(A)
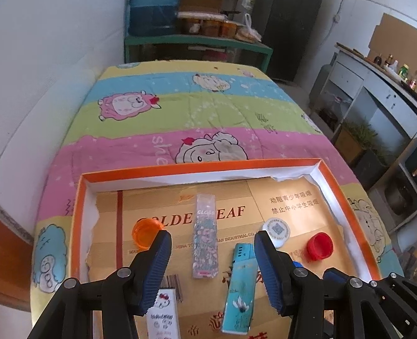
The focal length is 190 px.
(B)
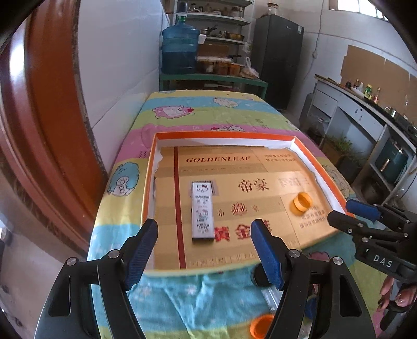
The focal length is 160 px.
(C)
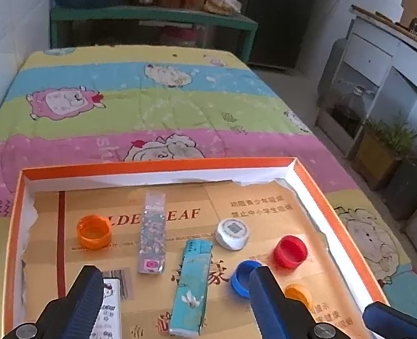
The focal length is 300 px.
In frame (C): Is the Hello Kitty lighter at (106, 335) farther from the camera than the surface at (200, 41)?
no
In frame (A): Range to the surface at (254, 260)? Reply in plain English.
Estimated at 151 mm.
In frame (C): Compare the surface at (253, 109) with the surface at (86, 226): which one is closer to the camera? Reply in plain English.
The surface at (86, 226) is nearer the lens.
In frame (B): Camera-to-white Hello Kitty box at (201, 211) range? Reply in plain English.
186 mm, roughly.
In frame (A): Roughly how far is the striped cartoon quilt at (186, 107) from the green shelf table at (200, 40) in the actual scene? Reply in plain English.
About 767 mm, straight-line.
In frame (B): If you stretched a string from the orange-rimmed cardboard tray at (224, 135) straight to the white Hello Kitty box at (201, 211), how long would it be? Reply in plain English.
It's about 167 mm.
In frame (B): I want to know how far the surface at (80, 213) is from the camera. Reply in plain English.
It's roughly 193 mm from the lens.
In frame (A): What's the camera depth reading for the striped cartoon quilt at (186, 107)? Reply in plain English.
Depth: 332 mm.
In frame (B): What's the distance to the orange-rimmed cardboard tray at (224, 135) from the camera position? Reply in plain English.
Estimated at 295 mm.
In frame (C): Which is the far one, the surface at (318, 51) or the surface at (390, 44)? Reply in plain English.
The surface at (318, 51) sits farther back.
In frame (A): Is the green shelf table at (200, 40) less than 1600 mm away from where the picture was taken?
yes
